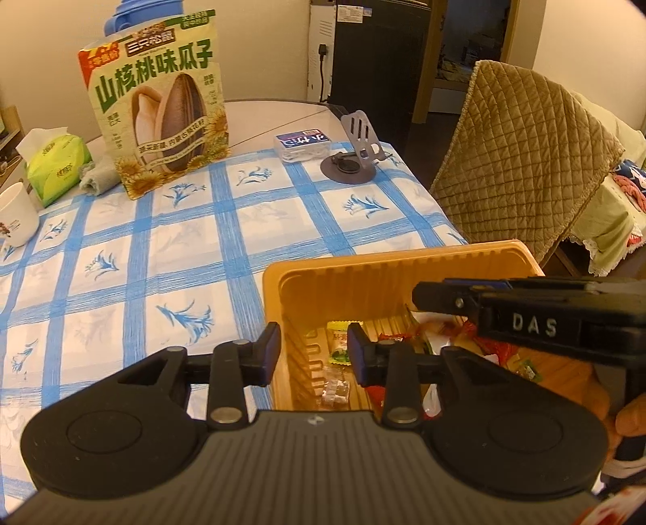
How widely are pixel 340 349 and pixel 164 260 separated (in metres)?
0.22

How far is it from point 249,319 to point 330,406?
112 mm

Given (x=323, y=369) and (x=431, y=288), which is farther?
(x=323, y=369)

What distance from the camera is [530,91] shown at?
0.48 metres

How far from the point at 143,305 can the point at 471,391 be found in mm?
309

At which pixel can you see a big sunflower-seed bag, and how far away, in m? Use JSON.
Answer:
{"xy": [158, 109], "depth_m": 0.341}

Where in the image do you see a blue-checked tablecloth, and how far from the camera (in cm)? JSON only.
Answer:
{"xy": [182, 242], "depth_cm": 34.2}

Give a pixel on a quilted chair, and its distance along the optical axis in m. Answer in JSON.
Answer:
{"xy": [521, 154], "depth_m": 0.565}

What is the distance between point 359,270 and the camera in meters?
0.25

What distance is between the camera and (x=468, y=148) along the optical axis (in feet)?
2.30

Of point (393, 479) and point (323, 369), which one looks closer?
point (393, 479)

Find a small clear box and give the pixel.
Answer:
[303, 145]

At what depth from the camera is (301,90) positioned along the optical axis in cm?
104.0

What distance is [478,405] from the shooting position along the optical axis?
0.06 meters

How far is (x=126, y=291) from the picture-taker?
0.948 feet

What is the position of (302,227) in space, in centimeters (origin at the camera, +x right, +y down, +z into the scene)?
(-1.5, -3.4, 36.7)

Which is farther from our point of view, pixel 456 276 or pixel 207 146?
pixel 207 146

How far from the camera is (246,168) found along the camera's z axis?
45.2 centimetres

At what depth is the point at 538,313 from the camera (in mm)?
95

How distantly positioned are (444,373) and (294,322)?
0.563 ft

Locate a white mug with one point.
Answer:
(14, 220)

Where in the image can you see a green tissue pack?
(57,168)

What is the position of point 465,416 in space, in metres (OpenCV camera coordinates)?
(0.034, 0.036, 0.054)
